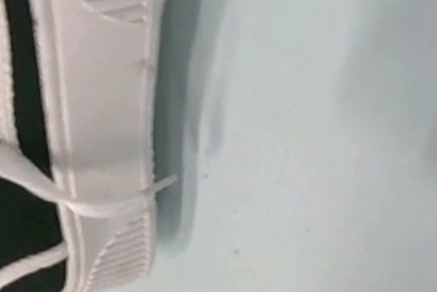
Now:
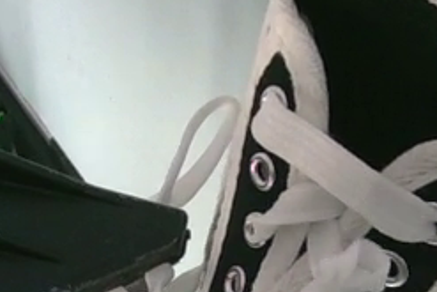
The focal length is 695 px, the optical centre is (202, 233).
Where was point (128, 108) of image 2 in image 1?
out of view
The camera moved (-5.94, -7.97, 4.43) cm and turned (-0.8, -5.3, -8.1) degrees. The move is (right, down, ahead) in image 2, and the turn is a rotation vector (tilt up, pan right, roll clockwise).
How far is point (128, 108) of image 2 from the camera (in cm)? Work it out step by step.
In image 1: out of view, so can't triangulate
Depth by eye ≈ 35.8 cm
